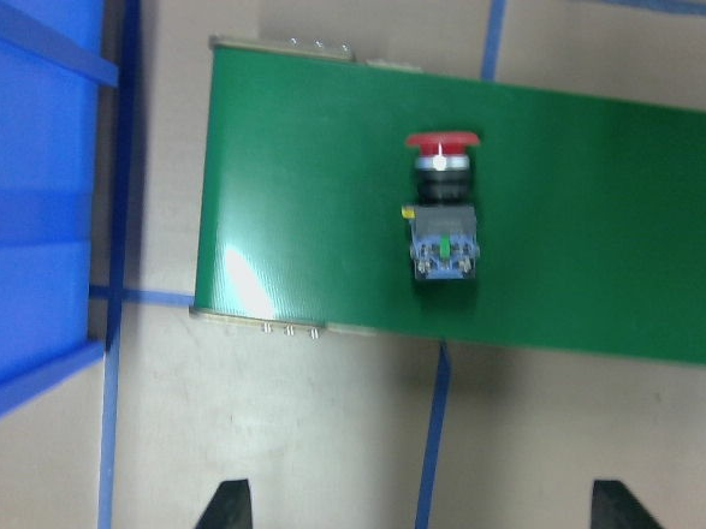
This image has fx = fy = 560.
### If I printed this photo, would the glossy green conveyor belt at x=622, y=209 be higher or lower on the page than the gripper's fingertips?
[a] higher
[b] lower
[a] higher

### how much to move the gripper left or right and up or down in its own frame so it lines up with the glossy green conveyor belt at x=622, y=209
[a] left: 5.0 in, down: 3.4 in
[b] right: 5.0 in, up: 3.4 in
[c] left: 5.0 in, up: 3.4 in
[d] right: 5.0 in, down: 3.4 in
[b] right: 5.0 in, up: 3.4 in

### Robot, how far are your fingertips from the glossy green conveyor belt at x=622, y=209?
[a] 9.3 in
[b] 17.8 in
[a] 9.3 in

